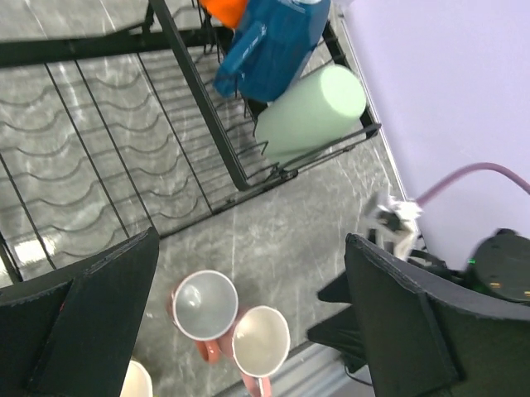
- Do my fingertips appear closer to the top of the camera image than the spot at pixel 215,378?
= yes
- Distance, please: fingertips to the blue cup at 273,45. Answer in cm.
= 20.9
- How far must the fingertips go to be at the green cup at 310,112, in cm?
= 17.3
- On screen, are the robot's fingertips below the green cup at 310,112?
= yes
